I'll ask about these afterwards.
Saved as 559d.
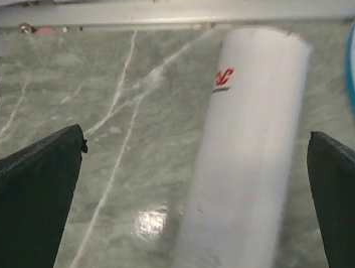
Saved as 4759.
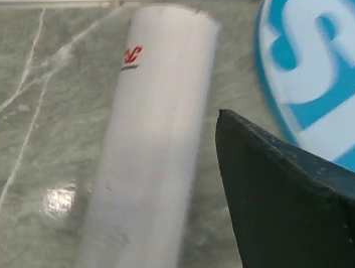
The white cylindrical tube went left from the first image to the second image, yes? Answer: yes
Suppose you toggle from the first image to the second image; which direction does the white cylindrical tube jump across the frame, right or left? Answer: left
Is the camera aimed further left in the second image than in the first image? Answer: no
